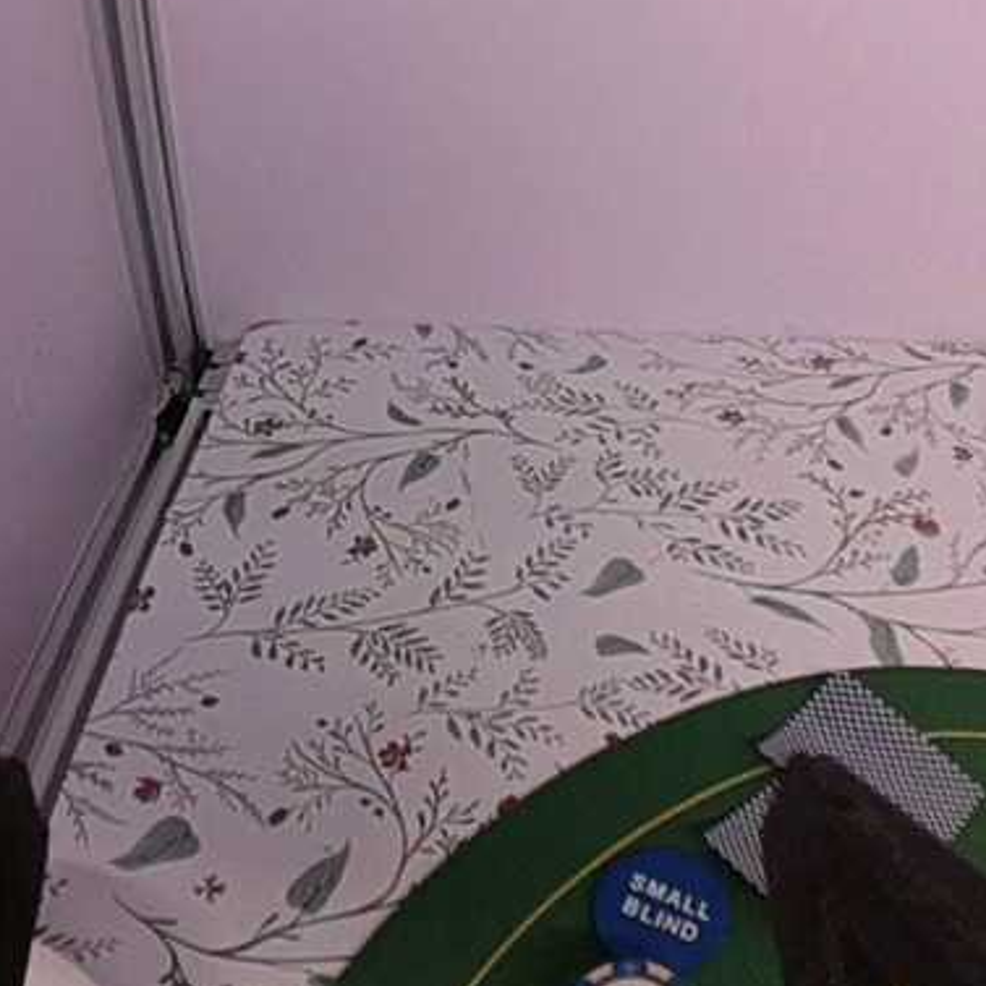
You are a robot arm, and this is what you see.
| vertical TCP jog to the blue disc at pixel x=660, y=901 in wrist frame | 188 millimetres down. |
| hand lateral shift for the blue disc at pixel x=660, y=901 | 87 millimetres right. |
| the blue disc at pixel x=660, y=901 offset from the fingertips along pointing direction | 92 millimetres. |
